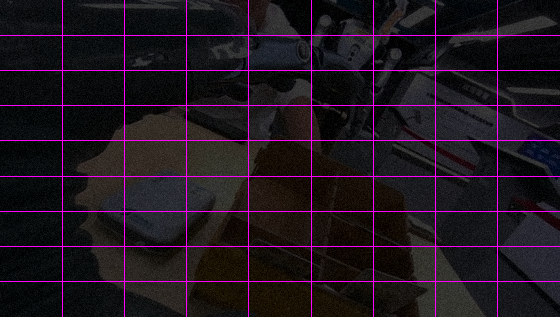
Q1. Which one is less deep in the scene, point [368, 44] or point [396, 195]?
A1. Point [396, 195].

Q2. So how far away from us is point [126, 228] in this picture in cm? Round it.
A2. 27 cm.

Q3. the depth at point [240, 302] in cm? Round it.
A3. 25 cm.

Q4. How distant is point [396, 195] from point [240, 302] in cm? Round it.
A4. 24 cm.

